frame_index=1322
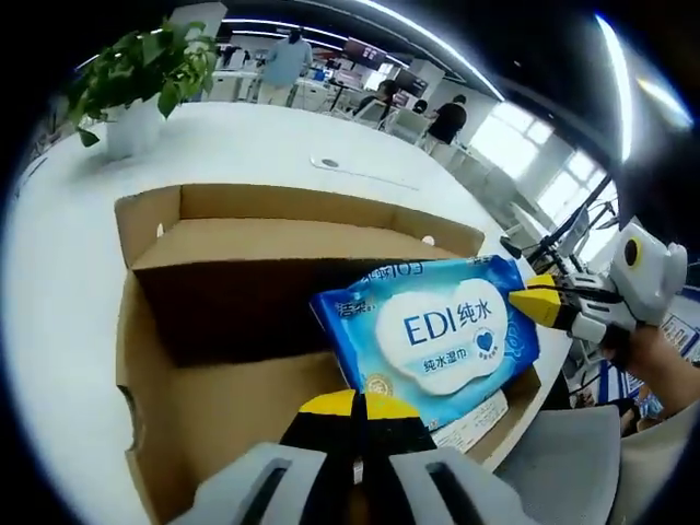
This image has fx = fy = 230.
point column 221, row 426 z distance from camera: 12 centimeters
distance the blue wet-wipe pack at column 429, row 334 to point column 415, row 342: 1 centimeter
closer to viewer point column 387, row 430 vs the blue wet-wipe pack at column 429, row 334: point column 387, row 430
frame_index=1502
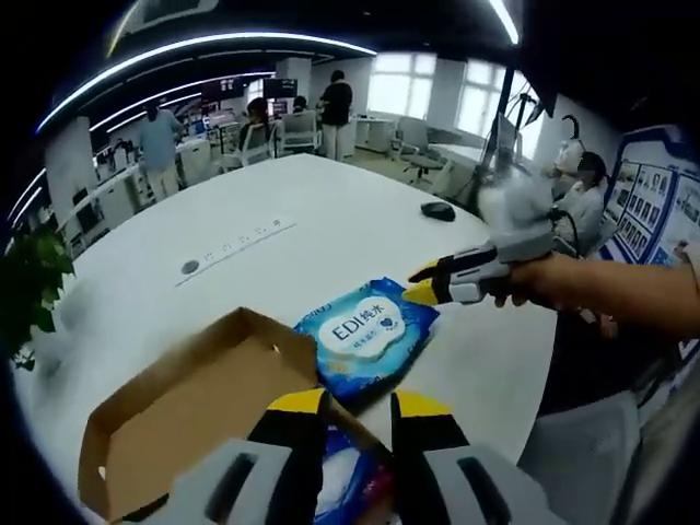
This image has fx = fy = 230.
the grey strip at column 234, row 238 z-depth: 43 centimeters
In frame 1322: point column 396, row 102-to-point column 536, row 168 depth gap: 41 centimeters
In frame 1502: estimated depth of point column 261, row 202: 56 centimeters
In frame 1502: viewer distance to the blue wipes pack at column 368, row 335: 25 centimeters
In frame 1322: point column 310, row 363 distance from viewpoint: 18 centimeters
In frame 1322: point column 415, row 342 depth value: 14 centimeters
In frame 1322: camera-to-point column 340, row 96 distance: 251 centimeters
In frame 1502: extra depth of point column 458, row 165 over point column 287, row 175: 102 centimeters
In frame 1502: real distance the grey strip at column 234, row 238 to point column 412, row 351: 41 centimeters
